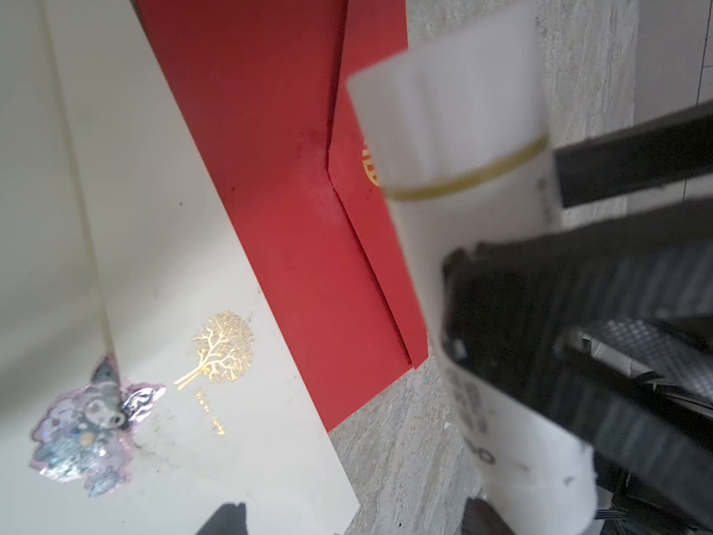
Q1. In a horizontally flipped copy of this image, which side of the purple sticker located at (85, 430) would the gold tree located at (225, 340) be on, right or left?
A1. left

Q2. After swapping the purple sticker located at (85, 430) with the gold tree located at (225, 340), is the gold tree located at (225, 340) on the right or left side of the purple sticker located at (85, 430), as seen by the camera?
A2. left

